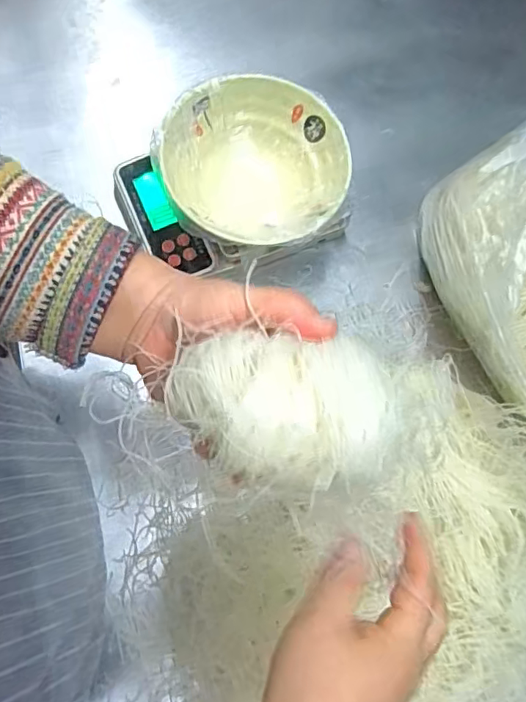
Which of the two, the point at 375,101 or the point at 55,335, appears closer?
the point at 55,335

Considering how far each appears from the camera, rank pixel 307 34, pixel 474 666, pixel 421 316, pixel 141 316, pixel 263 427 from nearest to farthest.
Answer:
pixel 263 427, pixel 141 316, pixel 474 666, pixel 421 316, pixel 307 34

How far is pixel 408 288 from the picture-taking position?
1.975 feet

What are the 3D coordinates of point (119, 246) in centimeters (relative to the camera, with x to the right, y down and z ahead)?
(-8.1, -5.8, 29.1)

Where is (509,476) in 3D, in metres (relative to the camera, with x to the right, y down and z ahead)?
(0.207, 0.107, 0.494)

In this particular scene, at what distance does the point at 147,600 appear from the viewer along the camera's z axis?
0.480 metres

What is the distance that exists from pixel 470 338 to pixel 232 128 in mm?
312

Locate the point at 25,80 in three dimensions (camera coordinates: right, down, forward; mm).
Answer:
(-277, -313, 588)

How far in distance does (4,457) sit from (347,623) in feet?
0.613

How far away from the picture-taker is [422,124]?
662 millimetres

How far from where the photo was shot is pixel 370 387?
24.2 cm

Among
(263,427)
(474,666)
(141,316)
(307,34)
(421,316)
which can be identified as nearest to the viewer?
(263,427)

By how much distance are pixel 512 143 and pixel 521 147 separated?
15 mm

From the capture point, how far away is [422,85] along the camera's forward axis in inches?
26.61

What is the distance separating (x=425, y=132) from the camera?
0.660 m

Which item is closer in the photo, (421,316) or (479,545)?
(479,545)

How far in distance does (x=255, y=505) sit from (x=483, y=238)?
0.305 m

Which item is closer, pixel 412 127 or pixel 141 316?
pixel 141 316

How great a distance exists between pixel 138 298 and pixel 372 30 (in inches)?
22.44

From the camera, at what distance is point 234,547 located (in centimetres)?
49.2

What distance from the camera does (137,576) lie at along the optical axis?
1.580ft

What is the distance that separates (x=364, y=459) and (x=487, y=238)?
0.308 metres

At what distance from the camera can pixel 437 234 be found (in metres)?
0.550
